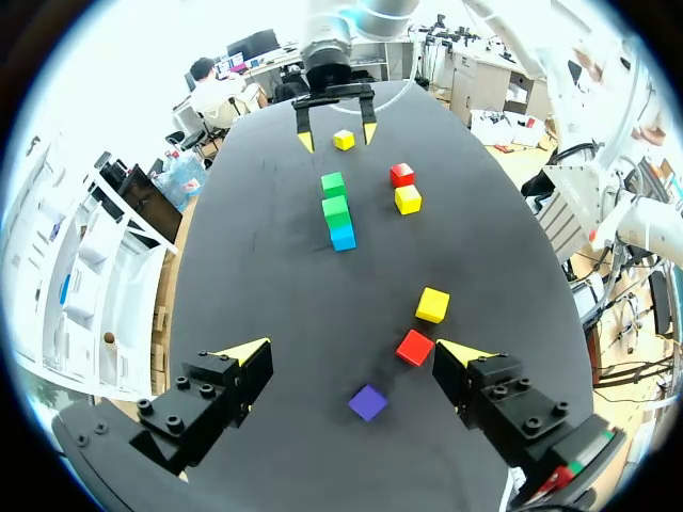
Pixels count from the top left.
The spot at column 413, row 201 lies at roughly 31.2 cm from the camera.
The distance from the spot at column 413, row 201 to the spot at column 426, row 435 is 31.4 cm.
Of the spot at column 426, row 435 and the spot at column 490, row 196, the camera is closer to the spot at column 426, row 435.
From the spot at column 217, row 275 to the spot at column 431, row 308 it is 33.1 cm.
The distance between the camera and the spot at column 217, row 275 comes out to 33.1 cm.
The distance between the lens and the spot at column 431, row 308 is 23.7 cm.
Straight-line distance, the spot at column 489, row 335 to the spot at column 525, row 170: 192.8 cm.
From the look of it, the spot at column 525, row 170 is 136.6 cm from the camera.
